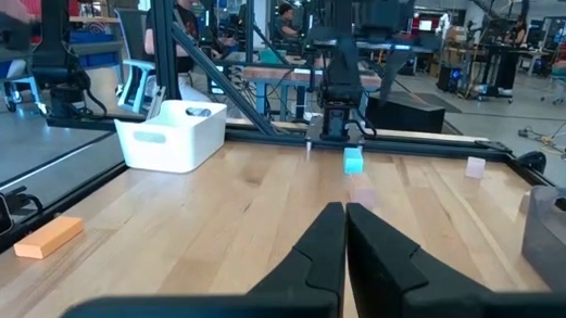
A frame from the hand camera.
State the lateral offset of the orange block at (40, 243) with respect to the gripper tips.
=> left 301 mm
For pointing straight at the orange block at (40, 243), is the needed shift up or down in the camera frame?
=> down
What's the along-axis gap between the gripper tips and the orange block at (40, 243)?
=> 215 mm
